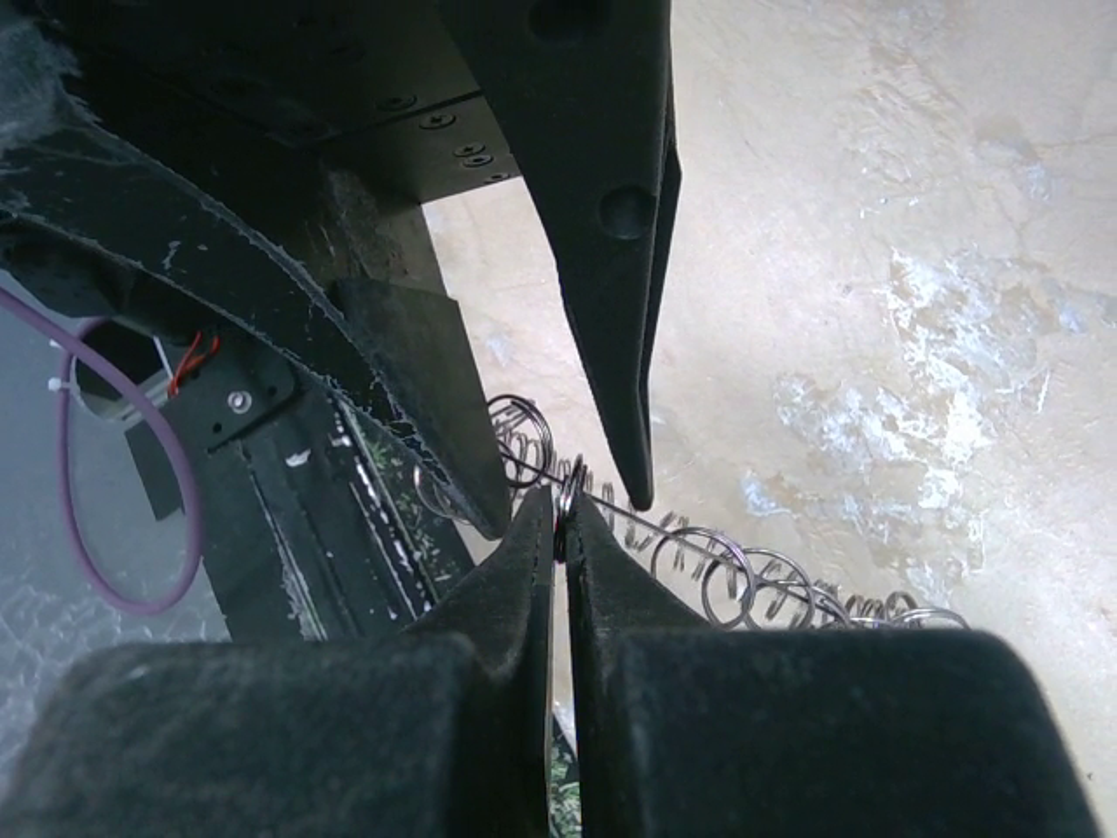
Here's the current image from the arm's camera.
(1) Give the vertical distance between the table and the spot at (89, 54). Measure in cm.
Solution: 29.7 centimetres
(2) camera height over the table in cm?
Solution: 34.5 centimetres
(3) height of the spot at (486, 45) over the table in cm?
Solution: 29.0 centimetres
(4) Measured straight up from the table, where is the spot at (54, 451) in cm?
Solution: 0.0 centimetres
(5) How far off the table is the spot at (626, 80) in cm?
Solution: 28.0 centimetres
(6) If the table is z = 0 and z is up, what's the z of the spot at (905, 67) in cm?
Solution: 0.0 centimetres
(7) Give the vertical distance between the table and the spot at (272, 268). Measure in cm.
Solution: 26.7 centimetres
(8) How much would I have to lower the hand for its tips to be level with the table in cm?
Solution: 19.9 centimetres
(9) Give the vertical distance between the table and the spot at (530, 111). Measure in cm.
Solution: 28.0 centimetres
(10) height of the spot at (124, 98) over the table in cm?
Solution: 29.3 centimetres
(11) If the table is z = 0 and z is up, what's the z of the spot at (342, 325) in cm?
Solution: 25.3 centimetres
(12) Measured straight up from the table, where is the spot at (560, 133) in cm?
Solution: 27.5 centimetres
